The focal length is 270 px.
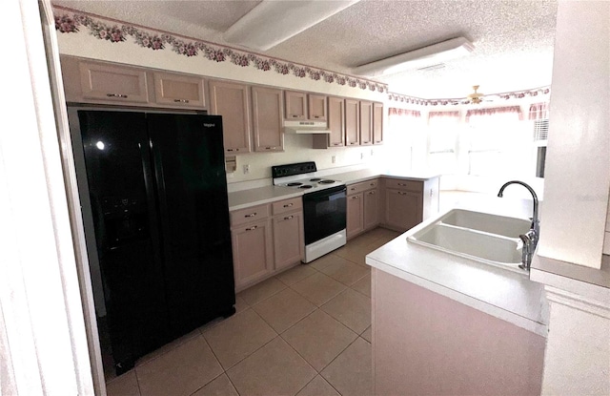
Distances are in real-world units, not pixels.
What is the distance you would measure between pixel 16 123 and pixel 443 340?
4.69 feet

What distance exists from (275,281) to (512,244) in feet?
7.08

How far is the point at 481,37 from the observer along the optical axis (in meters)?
2.68

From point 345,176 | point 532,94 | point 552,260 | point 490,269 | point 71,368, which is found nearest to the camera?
point 71,368

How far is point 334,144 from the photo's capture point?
3.92 m

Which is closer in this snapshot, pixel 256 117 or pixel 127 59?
pixel 127 59

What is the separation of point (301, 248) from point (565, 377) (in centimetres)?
259

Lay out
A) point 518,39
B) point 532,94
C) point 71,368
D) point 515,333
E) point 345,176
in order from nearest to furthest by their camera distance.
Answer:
point 71,368
point 515,333
point 518,39
point 345,176
point 532,94

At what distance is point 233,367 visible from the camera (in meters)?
1.84

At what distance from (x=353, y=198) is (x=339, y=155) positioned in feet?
3.04

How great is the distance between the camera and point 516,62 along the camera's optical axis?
359 centimetres

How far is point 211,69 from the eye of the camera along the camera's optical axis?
2639 millimetres

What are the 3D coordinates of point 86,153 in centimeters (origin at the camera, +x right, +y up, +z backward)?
(-128, 26, -159)

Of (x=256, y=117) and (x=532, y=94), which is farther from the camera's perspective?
(x=532, y=94)

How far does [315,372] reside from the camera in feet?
5.84

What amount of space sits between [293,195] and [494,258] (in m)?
1.94

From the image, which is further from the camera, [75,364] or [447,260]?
[447,260]

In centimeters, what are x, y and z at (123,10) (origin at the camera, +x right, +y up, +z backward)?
(-133, 137, -199)

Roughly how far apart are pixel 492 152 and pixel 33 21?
25.0ft

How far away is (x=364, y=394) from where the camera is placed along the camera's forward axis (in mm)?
1608

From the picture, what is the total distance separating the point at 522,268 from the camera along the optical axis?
3.71ft

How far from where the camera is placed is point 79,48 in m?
1.96

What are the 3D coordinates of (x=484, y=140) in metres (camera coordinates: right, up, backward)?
(4.21, 1.34, -6.36)
